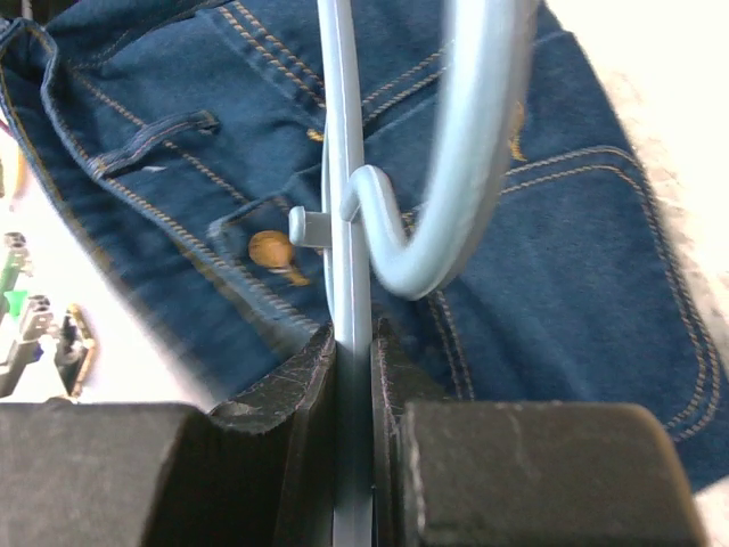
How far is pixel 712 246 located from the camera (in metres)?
0.193

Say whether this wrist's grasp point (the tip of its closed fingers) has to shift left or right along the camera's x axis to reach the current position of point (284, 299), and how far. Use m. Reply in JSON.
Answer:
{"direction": "left", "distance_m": 0.033}

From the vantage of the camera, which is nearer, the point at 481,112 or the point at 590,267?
the point at 481,112

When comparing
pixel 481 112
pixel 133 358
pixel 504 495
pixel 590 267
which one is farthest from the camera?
pixel 133 358

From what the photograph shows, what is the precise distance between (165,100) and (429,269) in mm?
210

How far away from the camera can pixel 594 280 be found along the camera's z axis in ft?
0.608

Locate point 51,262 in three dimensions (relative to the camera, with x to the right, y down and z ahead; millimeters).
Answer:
(-484, -13, 666)

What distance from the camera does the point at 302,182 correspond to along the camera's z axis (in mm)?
203

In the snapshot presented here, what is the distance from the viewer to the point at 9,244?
0.722 meters

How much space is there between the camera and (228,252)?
0.646 feet

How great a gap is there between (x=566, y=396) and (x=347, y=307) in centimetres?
12.7

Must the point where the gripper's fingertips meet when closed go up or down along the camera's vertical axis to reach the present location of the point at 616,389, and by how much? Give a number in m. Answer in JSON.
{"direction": "down", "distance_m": 0.031}

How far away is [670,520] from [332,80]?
13.5cm

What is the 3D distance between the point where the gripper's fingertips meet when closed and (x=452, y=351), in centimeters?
7.3

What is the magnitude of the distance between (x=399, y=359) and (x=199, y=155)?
17.2 cm

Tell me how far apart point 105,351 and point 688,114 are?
665 millimetres

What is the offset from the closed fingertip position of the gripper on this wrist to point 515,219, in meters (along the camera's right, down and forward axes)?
(0.067, -0.041, 0.045)

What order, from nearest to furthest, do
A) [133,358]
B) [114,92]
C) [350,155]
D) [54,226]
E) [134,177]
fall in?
[350,155]
[134,177]
[114,92]
[133,358]
[54,226]

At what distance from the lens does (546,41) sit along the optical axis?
19.1cm

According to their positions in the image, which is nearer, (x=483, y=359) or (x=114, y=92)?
(x=483, y=359)

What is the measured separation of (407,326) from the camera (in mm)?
207

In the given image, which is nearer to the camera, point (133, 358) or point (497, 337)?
point (497, 337)

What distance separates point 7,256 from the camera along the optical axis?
73.9 centimetres

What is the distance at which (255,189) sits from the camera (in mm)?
215

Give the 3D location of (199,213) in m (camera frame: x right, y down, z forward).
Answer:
(-0.082, -0.027, 0.211)

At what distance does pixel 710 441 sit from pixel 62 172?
1.036 feet

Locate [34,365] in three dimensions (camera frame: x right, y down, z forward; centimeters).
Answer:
(-61.8, 17.1, 80.6)
